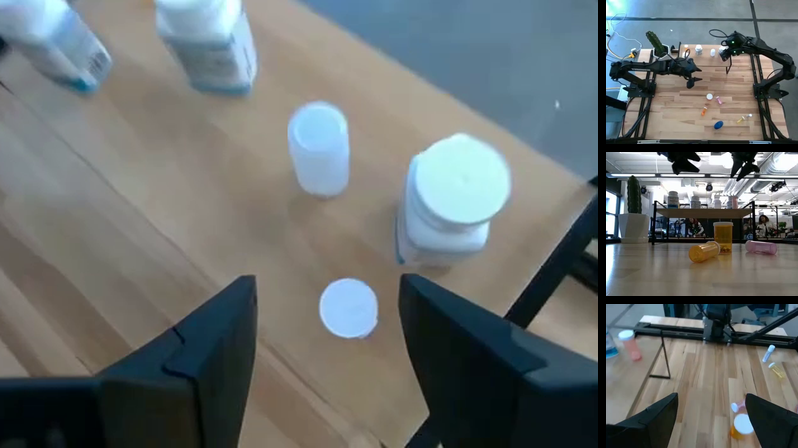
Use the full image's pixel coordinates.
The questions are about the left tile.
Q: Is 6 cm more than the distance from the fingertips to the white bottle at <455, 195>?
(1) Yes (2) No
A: 2
